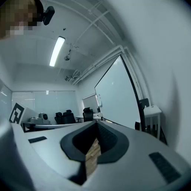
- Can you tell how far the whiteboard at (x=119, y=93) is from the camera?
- 2.3 ft.
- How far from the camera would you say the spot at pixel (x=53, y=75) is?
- 8.5 ft.
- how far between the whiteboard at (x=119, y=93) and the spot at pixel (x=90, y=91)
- 7.3 ft.
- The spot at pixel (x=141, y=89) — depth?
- 4.4 ft.
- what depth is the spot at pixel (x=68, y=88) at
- 10.0 ft.
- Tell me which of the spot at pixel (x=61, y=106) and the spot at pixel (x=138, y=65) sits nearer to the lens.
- The spot at pixel (x=138, y=65).
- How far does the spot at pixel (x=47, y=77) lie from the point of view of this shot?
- 7.9 ft.
